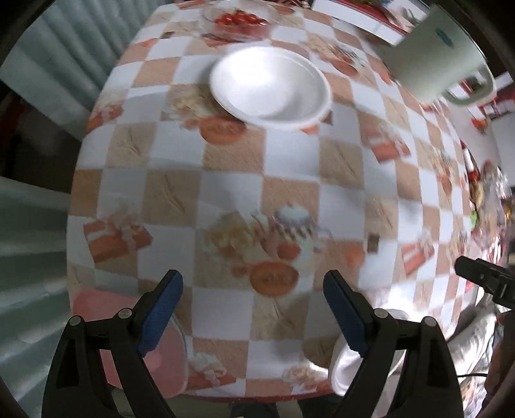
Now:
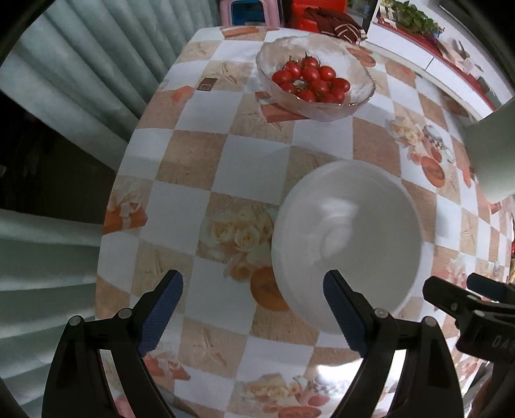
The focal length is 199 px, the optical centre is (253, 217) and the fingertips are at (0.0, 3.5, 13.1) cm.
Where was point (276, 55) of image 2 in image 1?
[216, 11]
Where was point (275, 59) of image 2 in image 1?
[215, 13]
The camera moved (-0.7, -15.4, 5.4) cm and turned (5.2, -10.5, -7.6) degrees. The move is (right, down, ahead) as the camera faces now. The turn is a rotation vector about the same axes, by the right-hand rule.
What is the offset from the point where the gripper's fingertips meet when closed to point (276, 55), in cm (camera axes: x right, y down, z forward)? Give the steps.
In image 1: (216, 11)
Lens distortion: too large to triangulate
Estimated depth ≈ 19.4 cm
Right of the camera ≈ 3.0 cm
Down from the camera ≈ -21.1 cm
Offset = (right, down, depth) - fingertips = (3.0, -21.1, 19.4) - (0.0, 3.5, 13.1) = (3.0, -24.6, 6.3) cm
If I closed now, would that point be between the fingertips? no
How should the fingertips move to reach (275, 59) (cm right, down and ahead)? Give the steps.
In image 1: (215, 13)
Lens distortion: too large to triangulate
Estimated depth ≈ 19.8 cm
Right of the camera ≈ 2.9 cm
Down from the camera ≈ -20.7 cm
Offset = (right, down, depth) - fingertips = (2.9, -20.7, 19.8) - (0.0, 3.5, 13.1) = (2.9, -24.2, 6.7) cm
If I closed now, would that point be between the fingertips? no
